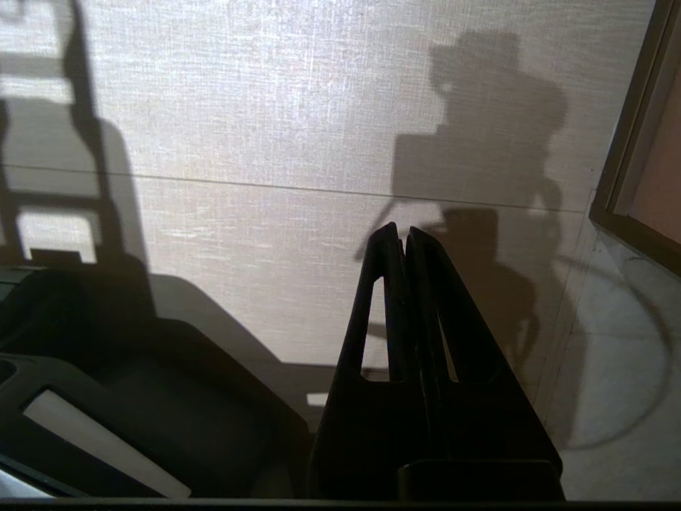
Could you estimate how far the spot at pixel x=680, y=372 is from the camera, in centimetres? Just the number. 48.0
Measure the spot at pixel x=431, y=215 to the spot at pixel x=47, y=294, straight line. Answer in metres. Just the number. 0.349
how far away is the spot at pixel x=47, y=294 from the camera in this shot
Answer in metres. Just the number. 0.421
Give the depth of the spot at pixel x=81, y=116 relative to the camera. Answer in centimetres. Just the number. 42.1
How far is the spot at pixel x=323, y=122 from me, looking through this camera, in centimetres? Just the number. 40.6
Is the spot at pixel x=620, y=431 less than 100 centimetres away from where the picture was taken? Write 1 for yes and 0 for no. 1
